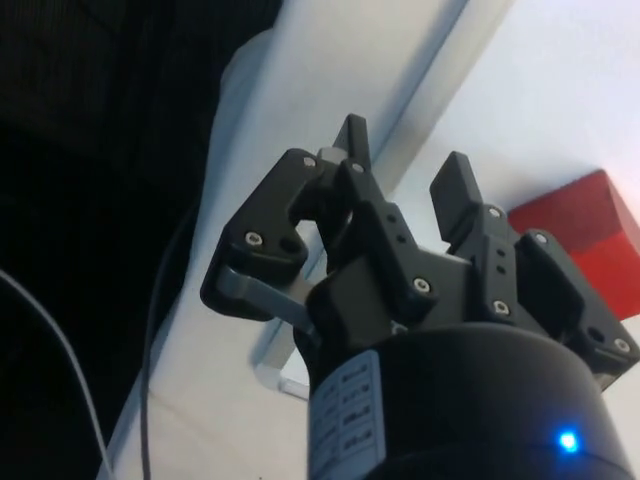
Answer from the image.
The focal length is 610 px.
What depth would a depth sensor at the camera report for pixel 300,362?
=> 426 mm
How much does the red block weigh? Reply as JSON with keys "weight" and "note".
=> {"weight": null, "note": "can't tell weight from a photo"}
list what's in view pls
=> A black gripper, a red block, a white surface and a couple of cables.
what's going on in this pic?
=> A wrist camera looks past a black two-finger gripper with a lit blue LED, over a white surface with a red block on it and a dark area to the left.
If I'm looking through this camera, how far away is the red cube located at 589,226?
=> 267 mm
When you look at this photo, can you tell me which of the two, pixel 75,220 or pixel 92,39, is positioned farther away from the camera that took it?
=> pixel 75,220
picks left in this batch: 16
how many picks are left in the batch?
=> There are 16 picks left.
